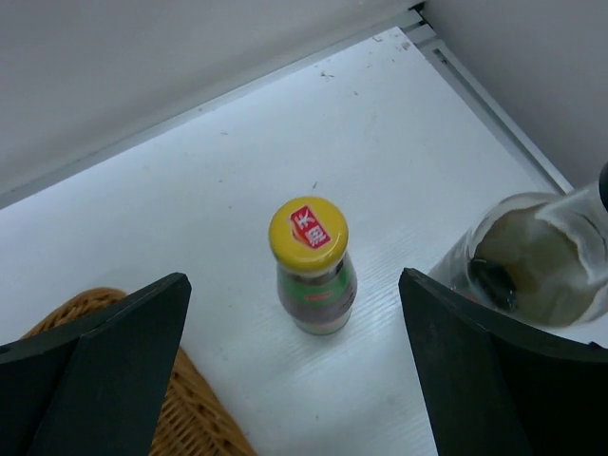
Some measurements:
Locate the slim green yellow-capped bottle with one point. Answer: (311, 261)
